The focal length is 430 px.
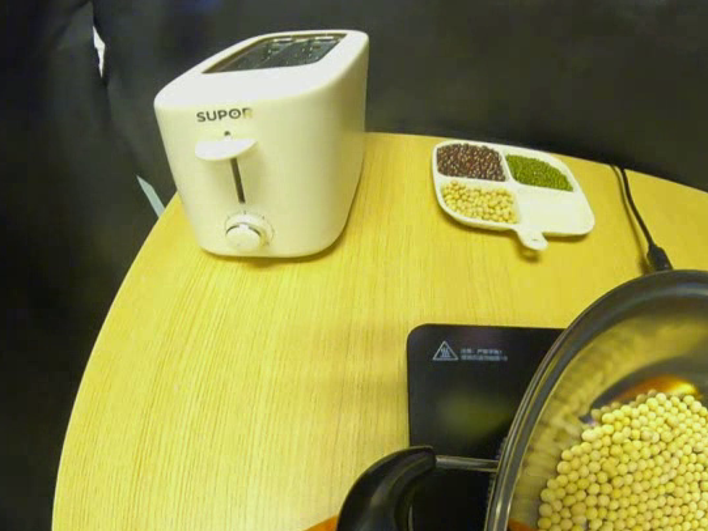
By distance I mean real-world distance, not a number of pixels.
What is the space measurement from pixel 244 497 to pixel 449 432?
123mm

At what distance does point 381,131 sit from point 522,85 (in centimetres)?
18.1

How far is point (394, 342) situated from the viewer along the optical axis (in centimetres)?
26.7

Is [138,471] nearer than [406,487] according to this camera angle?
No

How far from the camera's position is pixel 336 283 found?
30.8 centimetres

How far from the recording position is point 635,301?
15.2cm

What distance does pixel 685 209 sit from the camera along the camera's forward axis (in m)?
0.399

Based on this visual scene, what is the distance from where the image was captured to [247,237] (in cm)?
30.6

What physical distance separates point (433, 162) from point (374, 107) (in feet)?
0.428

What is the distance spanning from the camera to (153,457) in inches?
8.33

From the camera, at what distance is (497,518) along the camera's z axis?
0.308 feet

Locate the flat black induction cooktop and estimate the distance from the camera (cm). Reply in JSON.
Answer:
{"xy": [462, 393], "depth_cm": 20.9}

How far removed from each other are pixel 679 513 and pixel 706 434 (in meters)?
0.059

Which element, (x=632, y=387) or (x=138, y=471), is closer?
(x=632, y=387)

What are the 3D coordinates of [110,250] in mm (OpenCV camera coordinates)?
(-405, -49, 614)

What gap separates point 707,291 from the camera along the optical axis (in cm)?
15.3

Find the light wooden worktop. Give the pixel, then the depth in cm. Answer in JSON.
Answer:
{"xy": [216, 393], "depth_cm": 24.3}

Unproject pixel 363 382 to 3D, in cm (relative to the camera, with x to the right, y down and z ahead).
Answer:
(0.4, 8.0, 24.4)

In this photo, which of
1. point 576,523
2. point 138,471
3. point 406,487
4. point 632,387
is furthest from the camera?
point 138,471
